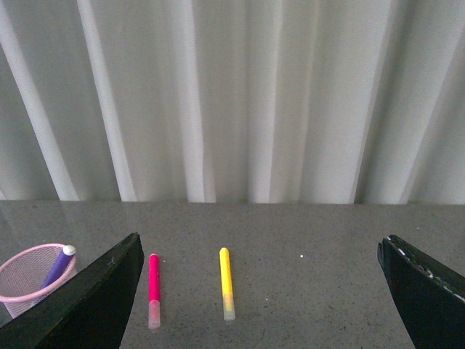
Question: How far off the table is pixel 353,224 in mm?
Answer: 0 mm

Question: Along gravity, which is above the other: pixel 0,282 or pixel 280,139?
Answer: pixel 280,139

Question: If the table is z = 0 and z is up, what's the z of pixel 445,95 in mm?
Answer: 245 mm

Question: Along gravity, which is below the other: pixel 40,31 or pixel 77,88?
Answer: pixel 77,88

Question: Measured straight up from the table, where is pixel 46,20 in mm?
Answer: 373 mm

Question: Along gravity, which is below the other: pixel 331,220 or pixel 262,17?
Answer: pixel 331,220

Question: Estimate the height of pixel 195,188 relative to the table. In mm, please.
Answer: 33 mm

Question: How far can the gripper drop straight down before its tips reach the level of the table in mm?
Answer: 295 mm

